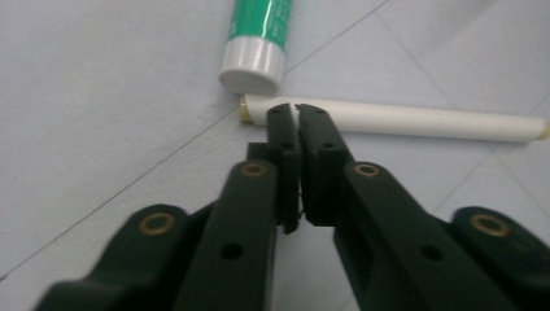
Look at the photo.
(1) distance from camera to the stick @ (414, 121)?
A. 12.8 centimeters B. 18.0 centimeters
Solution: A
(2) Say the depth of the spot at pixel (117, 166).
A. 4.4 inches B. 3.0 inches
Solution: A
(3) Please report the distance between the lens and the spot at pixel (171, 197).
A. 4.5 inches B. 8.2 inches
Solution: A
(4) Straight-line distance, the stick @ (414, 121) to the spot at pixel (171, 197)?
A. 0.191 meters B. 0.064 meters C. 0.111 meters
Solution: C
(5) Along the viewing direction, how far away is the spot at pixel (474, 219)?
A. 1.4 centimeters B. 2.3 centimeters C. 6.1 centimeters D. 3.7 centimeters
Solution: C
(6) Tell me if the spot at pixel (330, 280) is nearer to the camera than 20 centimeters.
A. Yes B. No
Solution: A
